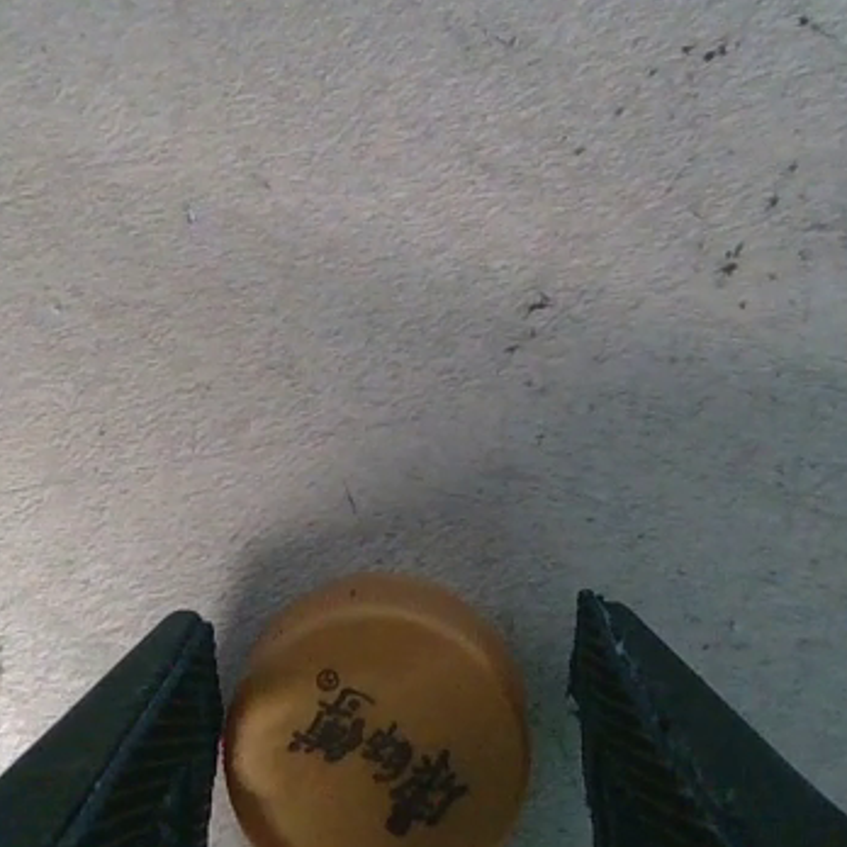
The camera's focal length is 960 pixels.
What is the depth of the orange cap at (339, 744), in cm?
9.2
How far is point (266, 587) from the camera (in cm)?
10.2
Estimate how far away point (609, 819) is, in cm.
8.3
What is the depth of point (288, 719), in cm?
8.9
